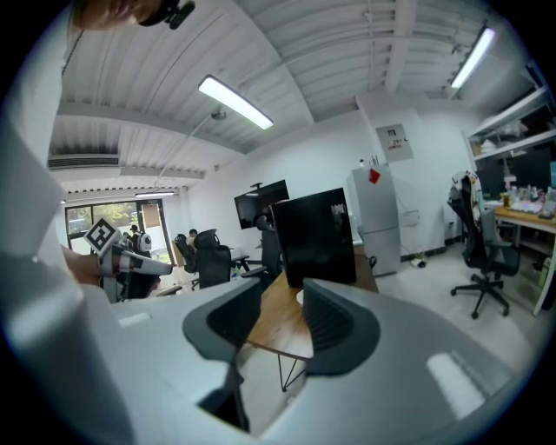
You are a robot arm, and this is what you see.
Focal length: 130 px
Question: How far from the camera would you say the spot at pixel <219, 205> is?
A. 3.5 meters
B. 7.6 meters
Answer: A.

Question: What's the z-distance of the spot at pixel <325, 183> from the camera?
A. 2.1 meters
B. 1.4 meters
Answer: A.

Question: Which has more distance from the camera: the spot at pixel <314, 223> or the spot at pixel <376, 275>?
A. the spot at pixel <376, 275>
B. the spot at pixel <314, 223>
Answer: A.

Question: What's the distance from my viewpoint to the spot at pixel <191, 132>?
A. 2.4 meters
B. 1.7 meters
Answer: B.

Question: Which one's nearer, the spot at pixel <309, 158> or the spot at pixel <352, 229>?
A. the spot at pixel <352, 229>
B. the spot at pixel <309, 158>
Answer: A.

